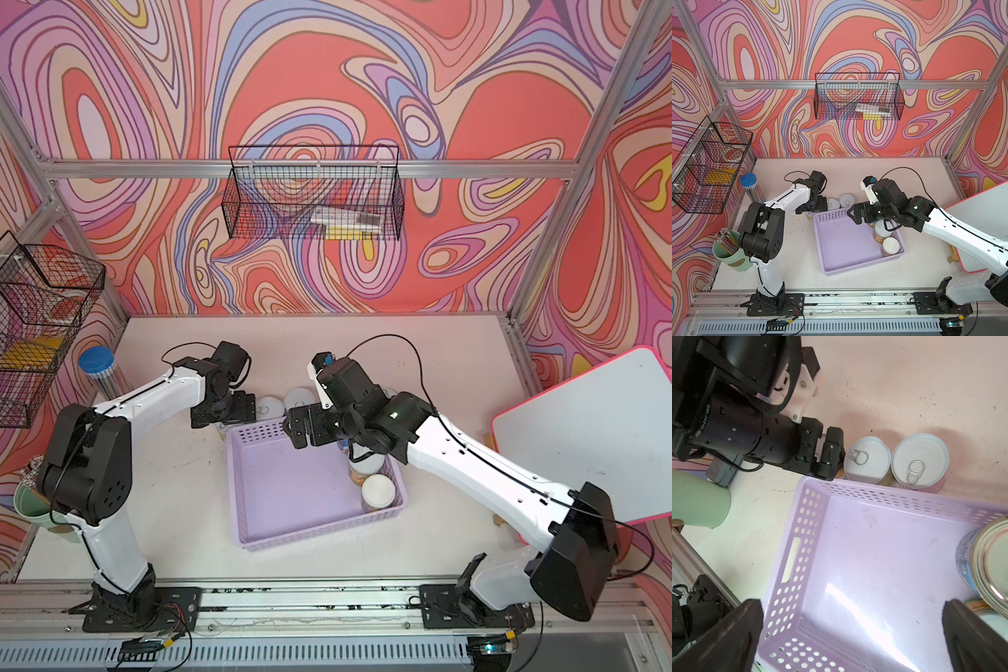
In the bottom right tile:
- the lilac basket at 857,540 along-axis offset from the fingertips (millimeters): 206
